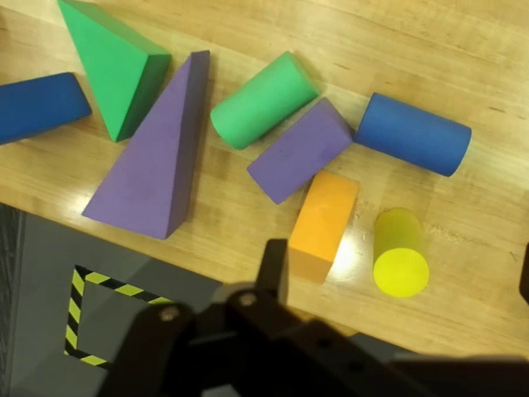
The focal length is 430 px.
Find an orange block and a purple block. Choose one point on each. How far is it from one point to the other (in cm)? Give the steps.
Orange block: pixel (324, 219), depth ≈ 32.2 cm
Purple block: pixel (300, 150), depth ≈ 31.0 cm
Gap in the image plane ≈ 5.3 cm
Depth gap = 32.2 − 31.0 = 1.2 cm
Total distance = √(gap in the image plane² + depth gap²) = √(5.3² + 1.2²) = 5.4 cm
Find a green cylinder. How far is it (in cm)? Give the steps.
Location: (265, 101)
Edges: (219, 135), (306, 71)
Span in the image = √((306 − 219)² + (135 − 71)²) = 108 px
Physical span ≈ 7.8 cm
Distance = focal length × physical span ÷ span in the image = 430 × 7.8 ÷ 108 = 31.1 cm
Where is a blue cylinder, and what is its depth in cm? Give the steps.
Location: (413, 133)
Edges: (363, 116), (465, 154)
Span in the image = √((465 − 363)² + (154 − 116)²) = 109 px
Physical span ≈ 7.2 cm
Distance = focal length × physical span ÷ span in the image = 430 × 7.2 ÷ 109 = 28.4 cm
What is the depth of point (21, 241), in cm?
158.9
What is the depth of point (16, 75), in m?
0.361
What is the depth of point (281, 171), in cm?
31.8
